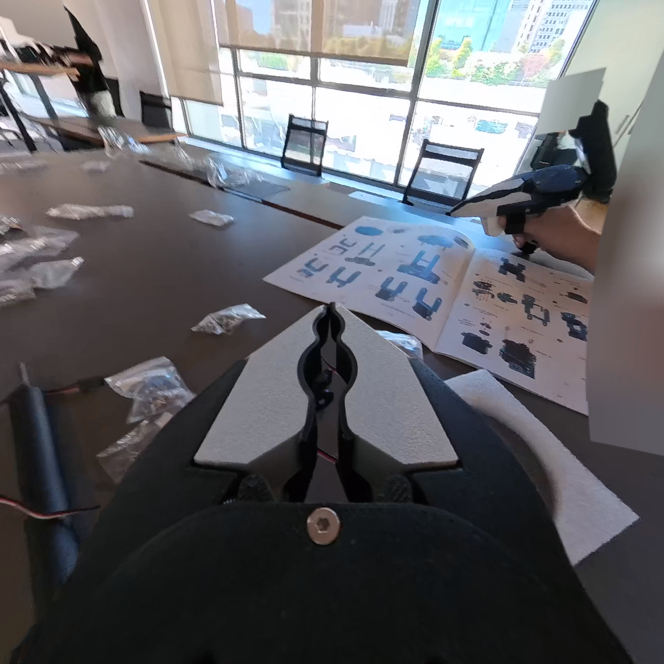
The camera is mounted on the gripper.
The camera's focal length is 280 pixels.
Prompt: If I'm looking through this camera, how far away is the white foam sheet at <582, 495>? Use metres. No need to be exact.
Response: About 0.16 metres

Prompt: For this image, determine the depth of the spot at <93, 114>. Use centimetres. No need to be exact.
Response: About 313 centimetres

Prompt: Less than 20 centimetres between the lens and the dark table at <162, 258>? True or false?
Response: False

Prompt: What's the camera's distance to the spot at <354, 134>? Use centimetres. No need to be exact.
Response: About 331 centimetres

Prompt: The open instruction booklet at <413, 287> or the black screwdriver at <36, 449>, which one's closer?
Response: The black screwdriver

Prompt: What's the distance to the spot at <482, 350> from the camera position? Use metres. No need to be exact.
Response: About 0.27 metres

